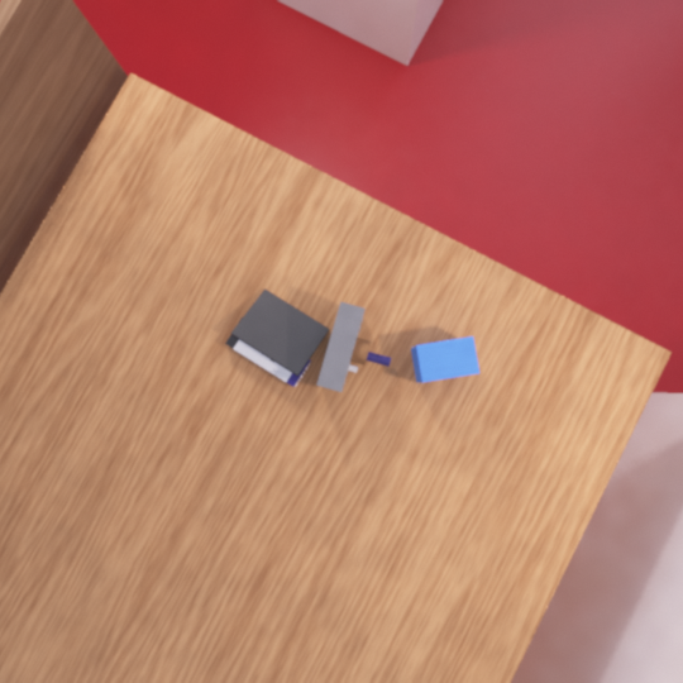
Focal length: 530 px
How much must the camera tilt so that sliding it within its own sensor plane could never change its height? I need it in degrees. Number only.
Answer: 5
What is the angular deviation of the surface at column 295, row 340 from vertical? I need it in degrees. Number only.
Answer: 71
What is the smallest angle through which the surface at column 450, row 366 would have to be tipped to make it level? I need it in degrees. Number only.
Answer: 0
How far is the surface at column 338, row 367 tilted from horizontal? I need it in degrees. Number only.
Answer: 0
